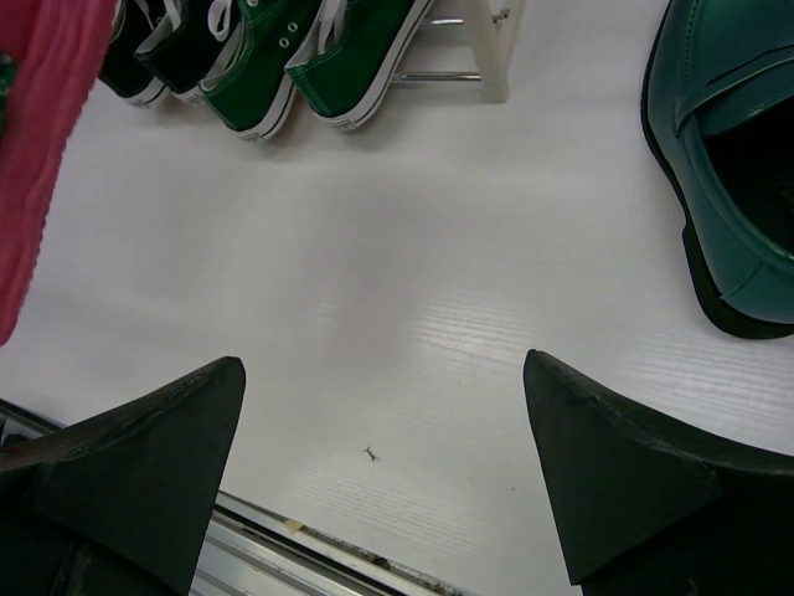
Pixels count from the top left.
> What's the fingertip-to-target distance if the target is the loafer located at (717, 90) (millimetres)?
291
> Looking at the image, how far left or right of the fingertips is the larger-showing flip-flop located at (56, 40) (millimetres)?
149 left
> Teleop check — nudging the hand 180 mm forward, would it still be short of the silver rod located at (401, 77)?
Yep.
> Is the robot's tool lined up with the silver rod located at (401, 77), allowing 40 mm of error?
Nope.
> How far in the gripper's pointing direction does the larger-showing flip-flop located at (56, 40) lie beyond the fingertips (millimetres)?
150
